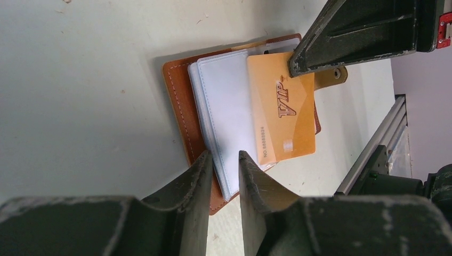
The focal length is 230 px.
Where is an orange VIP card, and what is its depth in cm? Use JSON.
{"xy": [282, 117], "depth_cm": 18.3}
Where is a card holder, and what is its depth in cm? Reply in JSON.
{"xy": [178, 112], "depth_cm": 13.6}
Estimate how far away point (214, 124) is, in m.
0.15
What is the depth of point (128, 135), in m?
0.12
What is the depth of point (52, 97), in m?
0.10
